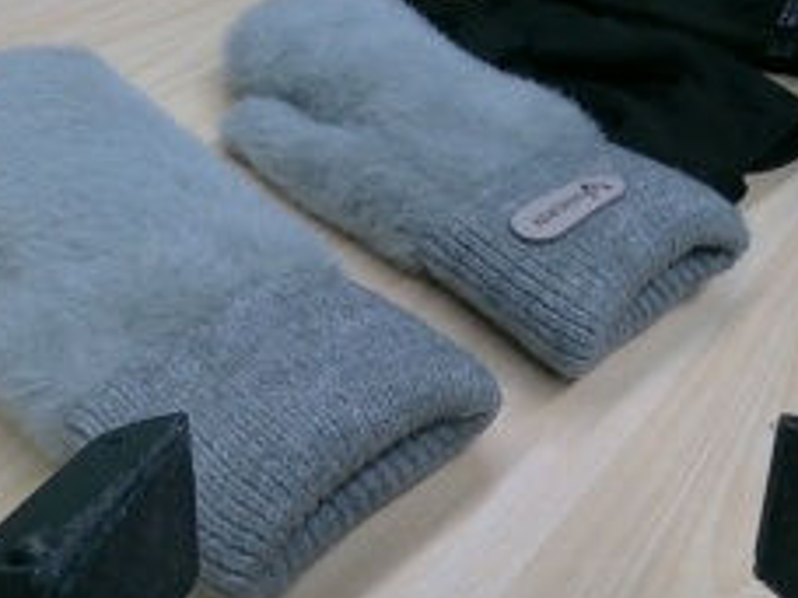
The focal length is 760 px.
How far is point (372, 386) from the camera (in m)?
0.170
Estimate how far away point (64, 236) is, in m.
0.207
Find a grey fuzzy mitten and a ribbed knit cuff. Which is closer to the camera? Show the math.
Grey fuzzy mitten: pixel (106, 278), depth ≈ 19.7 cm
Ribbed knit cuff: pixel (334, 400), depth ≈ 16.7 cm
Depths: 16.7 < 19.7
Answer: ribbed knit cuff
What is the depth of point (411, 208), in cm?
23.0
